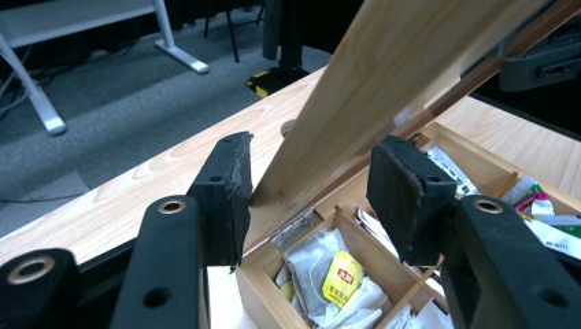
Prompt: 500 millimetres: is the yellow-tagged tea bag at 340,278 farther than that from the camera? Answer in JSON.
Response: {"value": false}

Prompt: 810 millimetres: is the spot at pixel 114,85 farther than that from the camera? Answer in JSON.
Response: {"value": true}

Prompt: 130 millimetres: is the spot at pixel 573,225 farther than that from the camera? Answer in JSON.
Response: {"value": true}

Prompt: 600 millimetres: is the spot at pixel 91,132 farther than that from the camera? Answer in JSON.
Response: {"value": true}

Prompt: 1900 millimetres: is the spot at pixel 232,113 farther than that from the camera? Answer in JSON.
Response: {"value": false}

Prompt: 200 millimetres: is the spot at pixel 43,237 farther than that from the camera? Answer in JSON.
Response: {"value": true}

